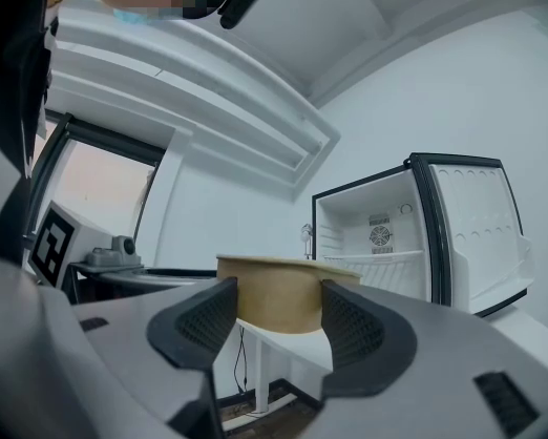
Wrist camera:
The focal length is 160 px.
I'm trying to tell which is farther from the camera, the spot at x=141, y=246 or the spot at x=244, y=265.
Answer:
spot at x=141, y=246
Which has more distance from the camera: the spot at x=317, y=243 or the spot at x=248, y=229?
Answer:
spot at x=248, y=229
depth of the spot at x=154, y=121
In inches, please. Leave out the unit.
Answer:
29.6
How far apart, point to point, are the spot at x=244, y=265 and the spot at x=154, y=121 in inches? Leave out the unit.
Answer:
45.7
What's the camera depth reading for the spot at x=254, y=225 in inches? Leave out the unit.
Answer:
44.3
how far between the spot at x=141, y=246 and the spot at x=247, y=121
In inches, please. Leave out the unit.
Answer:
42.0
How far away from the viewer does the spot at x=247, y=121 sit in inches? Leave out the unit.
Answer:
41.8
